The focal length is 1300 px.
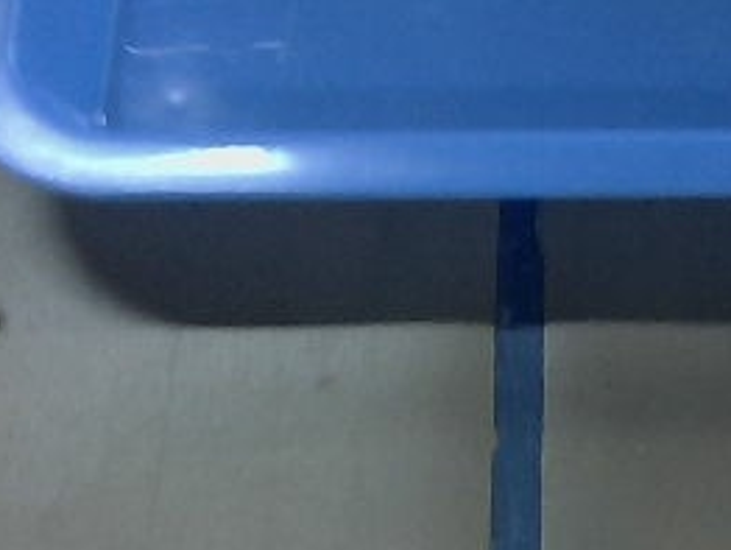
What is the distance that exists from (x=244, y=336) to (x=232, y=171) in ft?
0.13

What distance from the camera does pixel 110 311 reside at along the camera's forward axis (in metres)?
0.29

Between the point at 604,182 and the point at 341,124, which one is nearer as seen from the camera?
the point at 604,182

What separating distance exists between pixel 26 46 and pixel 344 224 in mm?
74

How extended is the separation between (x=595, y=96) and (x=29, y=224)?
0.13 meters

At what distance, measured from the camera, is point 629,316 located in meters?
0.27

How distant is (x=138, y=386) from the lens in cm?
27.8

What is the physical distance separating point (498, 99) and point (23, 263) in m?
0.11

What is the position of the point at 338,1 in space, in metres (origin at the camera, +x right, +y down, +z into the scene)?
(-0.006, -0.064, 0.312)

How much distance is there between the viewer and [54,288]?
0.29 metres

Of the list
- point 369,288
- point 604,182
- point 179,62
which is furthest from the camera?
point 179,62

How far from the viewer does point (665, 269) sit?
0.27 m

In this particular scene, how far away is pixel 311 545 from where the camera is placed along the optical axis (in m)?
0.26

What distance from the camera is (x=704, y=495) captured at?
0.25m

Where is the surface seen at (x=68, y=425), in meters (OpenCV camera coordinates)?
(-0.060, 0.031, 0.277)

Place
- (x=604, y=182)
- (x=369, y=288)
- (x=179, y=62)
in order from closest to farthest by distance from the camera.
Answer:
(x=604, y=182) < (x=369, y=288) < (x=179, y=62)

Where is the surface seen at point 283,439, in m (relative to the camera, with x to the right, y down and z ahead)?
(-0.017, 0.034, 0.270)

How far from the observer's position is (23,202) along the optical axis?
0.982ft

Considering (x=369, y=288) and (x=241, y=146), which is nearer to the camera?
(x=241, y=146)

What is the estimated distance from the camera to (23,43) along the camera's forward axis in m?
0.28

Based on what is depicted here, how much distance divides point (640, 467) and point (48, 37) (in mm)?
155

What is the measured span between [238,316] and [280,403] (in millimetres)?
22
